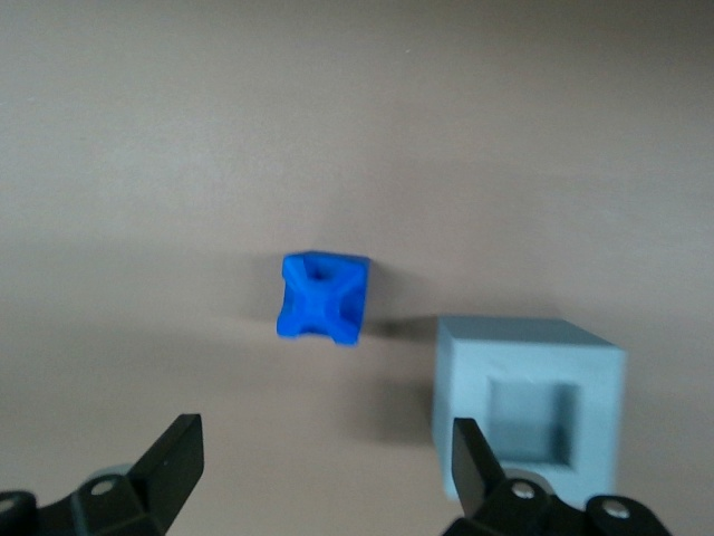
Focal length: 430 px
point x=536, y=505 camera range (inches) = 3.6
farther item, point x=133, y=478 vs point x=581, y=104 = point x=581, y=104
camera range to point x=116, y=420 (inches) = 12.6
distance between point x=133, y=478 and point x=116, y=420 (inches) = 10.2
